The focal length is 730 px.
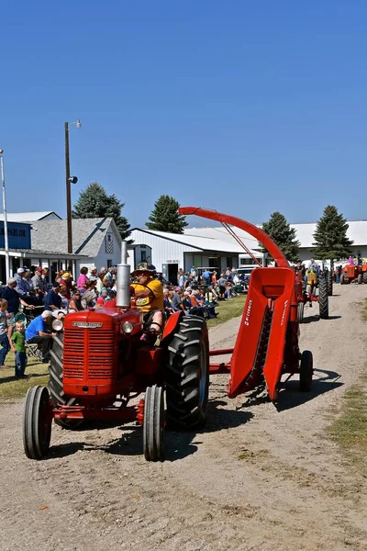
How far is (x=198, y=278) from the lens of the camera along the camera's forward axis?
39094mm

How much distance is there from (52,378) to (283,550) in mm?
3737

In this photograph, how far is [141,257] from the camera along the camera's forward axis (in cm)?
4884

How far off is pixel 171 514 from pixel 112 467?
4.80 ft

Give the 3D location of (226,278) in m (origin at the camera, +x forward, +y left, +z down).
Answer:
(40.12, -2.35, 0.18)

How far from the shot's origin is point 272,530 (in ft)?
17.0

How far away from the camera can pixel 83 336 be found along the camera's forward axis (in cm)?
710

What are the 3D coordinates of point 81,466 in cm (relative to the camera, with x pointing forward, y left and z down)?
(695, 98, 182)

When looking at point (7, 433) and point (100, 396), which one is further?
point (7, 433)

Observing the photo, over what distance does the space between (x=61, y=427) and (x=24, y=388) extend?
3.09 metres

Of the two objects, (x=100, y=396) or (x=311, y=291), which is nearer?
(x=100, y=396)

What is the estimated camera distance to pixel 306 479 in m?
6.46

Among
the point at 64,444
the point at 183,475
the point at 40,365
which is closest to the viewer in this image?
the point at 183,475

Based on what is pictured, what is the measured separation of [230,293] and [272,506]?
104 ft

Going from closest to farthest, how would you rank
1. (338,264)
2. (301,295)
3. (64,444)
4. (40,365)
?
1. (64,444)
2. (40,365)
3. (301,295)
4. (338,264)

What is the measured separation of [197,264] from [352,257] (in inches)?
449

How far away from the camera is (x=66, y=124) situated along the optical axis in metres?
35.9

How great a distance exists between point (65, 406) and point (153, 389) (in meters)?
0.95

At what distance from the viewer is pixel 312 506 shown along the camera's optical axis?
5.70 meters

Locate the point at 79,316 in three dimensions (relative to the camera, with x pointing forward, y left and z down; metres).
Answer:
(7.18, 1.03, 0.40)

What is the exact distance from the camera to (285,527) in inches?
206

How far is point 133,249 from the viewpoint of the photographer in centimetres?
4778

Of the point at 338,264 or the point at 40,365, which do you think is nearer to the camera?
the point at 40,365
